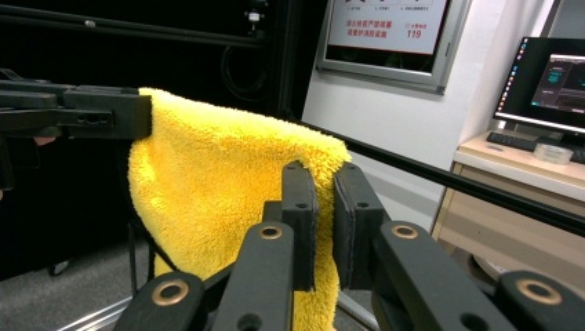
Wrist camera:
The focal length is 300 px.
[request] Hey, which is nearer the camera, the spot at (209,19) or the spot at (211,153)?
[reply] That would be the spot at (211,153).
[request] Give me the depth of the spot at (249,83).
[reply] The camera is 54.3 inches from the spot at (249,83).
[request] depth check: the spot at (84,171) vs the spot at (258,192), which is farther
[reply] The spot at (84,171) is more distant.
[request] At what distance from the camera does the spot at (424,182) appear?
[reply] 48.6 inches from the camera.
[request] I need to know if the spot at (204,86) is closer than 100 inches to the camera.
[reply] Yes.
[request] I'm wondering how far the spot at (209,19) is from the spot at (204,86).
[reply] Straight line: 10.1 inches.
